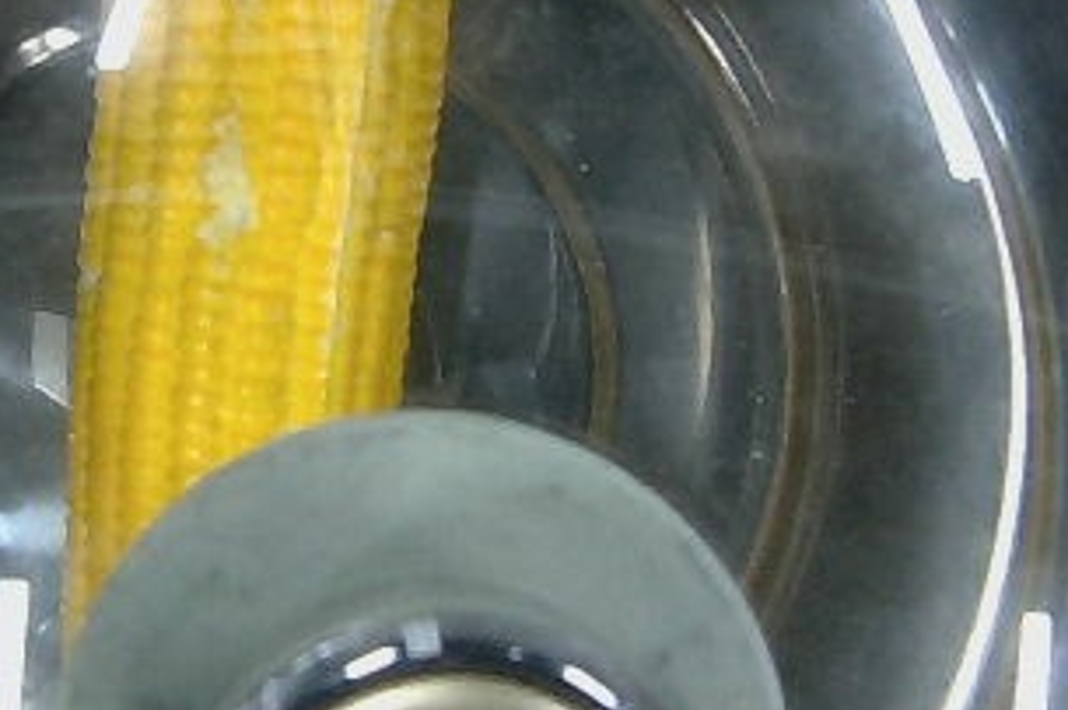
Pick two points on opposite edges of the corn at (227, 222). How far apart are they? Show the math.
Physical size ≈ 4.8 cm
Edges: (87, 209), (418, 240)
Size in pixels = √((418 - 87)² + (240 - 209)²) = 332 px
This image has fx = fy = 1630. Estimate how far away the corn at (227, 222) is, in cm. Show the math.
Depth = focal length · physical size / size in pixels = 1630 · 4.8 / 332 = 23.6 cm
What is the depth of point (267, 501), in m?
0.146
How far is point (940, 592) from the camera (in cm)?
22.9
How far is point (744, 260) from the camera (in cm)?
25.6
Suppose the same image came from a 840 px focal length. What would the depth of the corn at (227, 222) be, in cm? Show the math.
Depth = focal length · physical size / size in pixels = 840 · 4.8 / 332 = 12.1 cm
